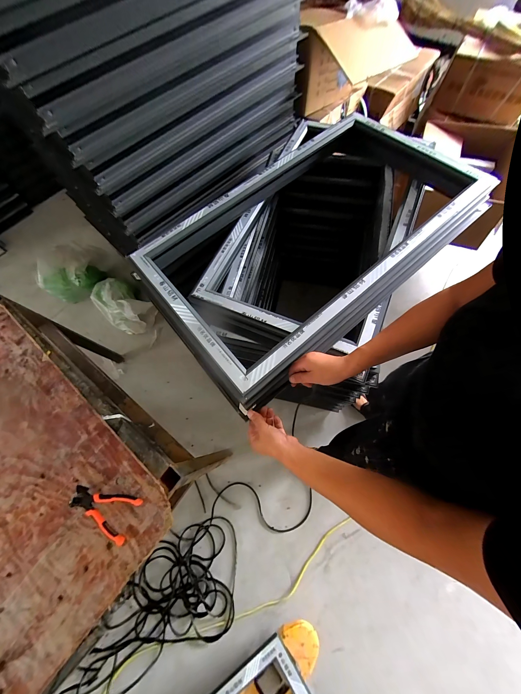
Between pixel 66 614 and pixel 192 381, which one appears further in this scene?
pixel 192 381

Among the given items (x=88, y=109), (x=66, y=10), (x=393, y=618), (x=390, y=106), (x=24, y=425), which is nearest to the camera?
(x=66, y=10)

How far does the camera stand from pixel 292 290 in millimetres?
1597

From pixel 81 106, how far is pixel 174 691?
2116 millimetres

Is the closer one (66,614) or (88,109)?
(66,614)

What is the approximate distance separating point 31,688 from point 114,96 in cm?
137.3

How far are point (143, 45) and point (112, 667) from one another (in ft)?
7.358

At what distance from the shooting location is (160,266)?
687 mm

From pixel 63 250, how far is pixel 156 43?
145.1cm

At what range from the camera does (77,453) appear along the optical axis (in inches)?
24.58

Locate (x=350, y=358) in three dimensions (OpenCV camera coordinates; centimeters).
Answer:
(17.2, 2.1, 43.9)

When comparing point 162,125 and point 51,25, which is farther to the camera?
point 162,125

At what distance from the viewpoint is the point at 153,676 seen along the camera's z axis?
39.19 inches

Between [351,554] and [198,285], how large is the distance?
1346mm

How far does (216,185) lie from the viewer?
100.8 cm

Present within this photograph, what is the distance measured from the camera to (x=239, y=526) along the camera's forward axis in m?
1.176

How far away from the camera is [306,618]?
1.008m

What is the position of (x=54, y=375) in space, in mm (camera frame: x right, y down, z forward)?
(-631, 87, 708)

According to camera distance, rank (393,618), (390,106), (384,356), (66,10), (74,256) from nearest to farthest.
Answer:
1. (384,356)
2. (66,10)
3. (393,618)
4. (390,106)
5. (74,256)

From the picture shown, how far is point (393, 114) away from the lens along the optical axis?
1.315m

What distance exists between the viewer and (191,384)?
1.446m

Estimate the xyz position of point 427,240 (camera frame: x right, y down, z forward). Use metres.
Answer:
(0.404, -0.259, 0.560)

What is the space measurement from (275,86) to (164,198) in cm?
61.8
